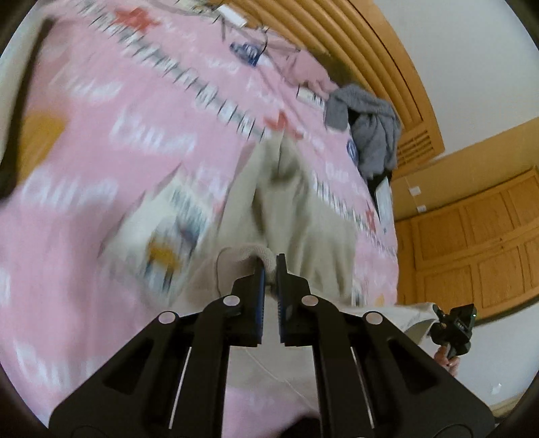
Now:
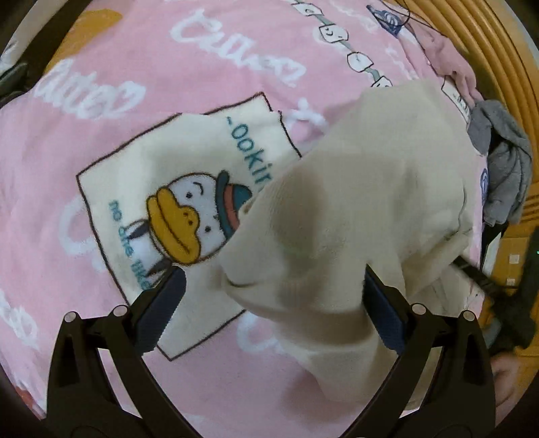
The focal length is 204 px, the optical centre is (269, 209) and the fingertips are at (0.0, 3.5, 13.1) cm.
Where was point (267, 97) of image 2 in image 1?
[184, 164]
